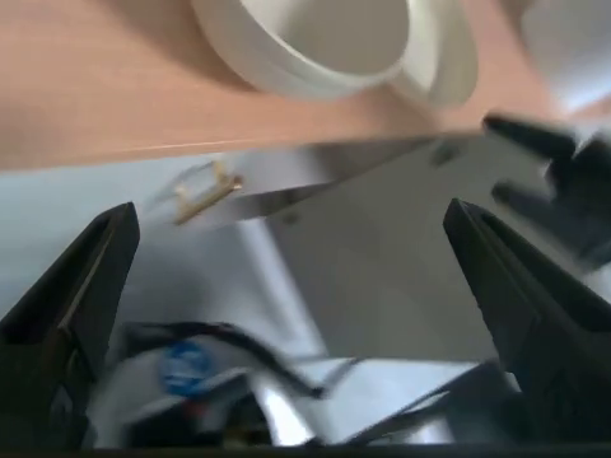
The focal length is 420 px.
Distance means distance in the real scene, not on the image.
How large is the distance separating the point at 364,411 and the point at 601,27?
1.136 m

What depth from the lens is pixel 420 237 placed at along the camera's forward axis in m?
0.750

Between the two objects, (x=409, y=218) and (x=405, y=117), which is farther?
(x=409, y=218)

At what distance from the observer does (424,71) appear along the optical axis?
39.3cm

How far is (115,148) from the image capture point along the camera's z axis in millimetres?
193

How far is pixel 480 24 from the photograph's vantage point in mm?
499

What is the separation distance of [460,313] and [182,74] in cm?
66.5

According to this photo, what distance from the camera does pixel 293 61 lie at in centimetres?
19.8

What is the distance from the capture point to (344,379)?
125.0cm

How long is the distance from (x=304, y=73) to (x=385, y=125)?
0.458 feet

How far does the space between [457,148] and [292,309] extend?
0.734 meters

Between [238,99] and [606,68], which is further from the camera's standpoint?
[606,68]

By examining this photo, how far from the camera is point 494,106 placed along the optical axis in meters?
0.460

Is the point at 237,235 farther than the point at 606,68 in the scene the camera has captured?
Yes

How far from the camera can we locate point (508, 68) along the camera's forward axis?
513mm

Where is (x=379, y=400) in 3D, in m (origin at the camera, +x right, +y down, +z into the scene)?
(0.237, 0.552, 1.353)

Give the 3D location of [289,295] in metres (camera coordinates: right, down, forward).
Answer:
(-0.050, 0.198, 1.225)

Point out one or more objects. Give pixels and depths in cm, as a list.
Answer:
- bowl [329,38]: 27.8 cm
